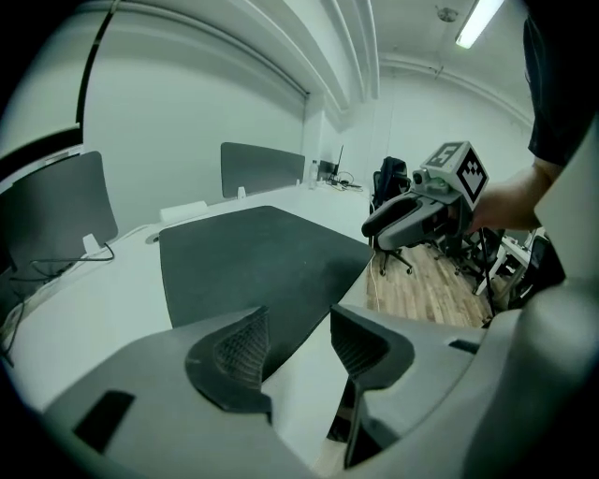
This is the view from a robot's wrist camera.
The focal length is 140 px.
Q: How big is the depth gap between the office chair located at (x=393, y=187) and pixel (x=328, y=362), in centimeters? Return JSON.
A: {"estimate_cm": 144.2}
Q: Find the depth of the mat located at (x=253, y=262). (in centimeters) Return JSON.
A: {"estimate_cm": 25.1}
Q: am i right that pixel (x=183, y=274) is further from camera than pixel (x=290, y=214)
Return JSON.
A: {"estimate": false}
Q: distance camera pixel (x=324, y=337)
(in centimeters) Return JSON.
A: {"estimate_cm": 14.6}
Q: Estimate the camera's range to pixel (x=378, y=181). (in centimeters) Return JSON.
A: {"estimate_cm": 166.7}
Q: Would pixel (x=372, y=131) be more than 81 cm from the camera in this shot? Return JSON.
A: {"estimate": true}
